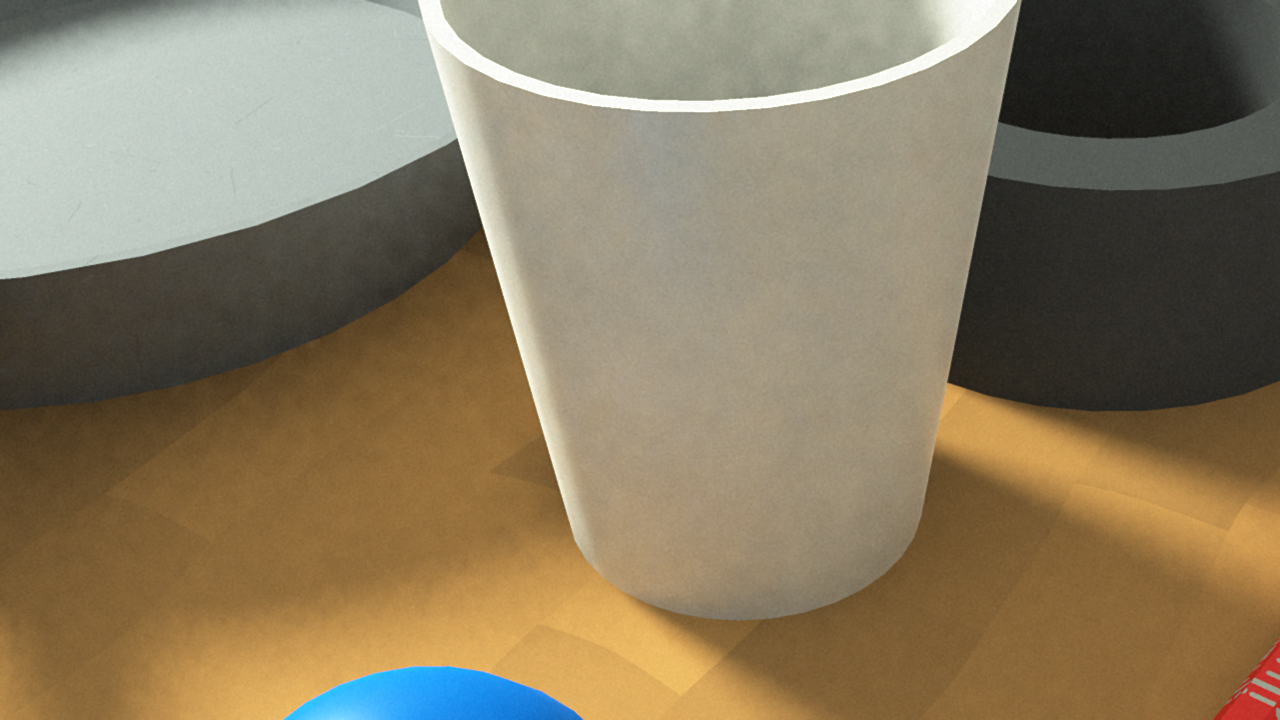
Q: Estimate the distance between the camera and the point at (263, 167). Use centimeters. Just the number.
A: 46.1
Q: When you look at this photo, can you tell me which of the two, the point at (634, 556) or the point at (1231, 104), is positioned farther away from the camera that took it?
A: point at (1231, 104)
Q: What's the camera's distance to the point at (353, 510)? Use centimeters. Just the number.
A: 36.2
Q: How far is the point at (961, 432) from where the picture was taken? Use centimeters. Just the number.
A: 36.8
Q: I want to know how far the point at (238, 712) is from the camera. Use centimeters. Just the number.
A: 32.1
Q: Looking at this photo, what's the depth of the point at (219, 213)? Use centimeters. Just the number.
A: 44.5
